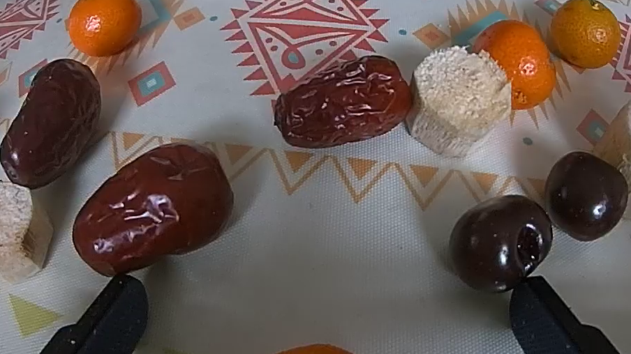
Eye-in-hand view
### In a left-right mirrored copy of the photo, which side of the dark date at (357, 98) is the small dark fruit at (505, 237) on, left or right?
left

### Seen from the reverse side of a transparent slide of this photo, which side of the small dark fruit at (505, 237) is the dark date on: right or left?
right

